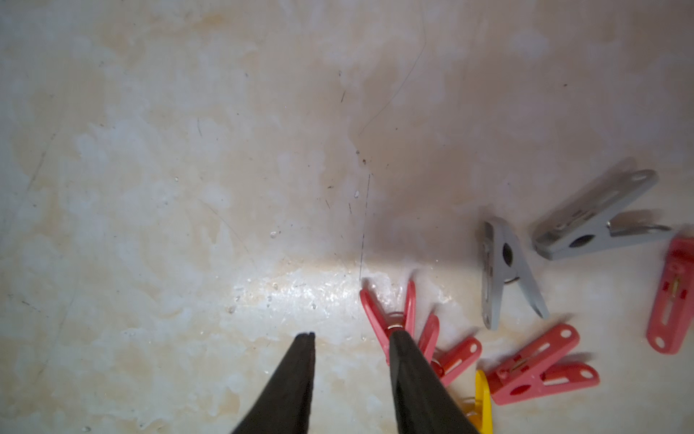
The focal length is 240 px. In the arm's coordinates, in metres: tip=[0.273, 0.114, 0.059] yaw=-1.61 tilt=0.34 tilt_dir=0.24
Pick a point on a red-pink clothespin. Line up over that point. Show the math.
Red-pink clothespin: pixel (410, 310)
Spot straight below the gripper: (365, 296)
Offset right in the image: about 0.026 m
Offset up in the image: about -0.006 m
Image right, in the arm's axes = (cos(yaw), sin(yaw)) = (cos(-1.61), sin(-1.61)) = (-0.039, -0.999)
Image up, in the arm's axes = (-sin(yaw), cos(yaw)) = (0.999, -0.039)
Move = offset right * image right + offset up * image up = 0.026 * (-0.039, -0.999) + (-0.006) * (0.999, -0.039) = (-0.007, -0.026) m
Goal = tip + move = (0.273, 0.114) + (-0.007, -0.026) = (0.266, 0.088) m
Length of the move = sqrt((-0.007)^2 + (-0.026)^2) = 0.027 m
Lined up before moving (within 0.02 m)? 0.027 >= 0.02, so no
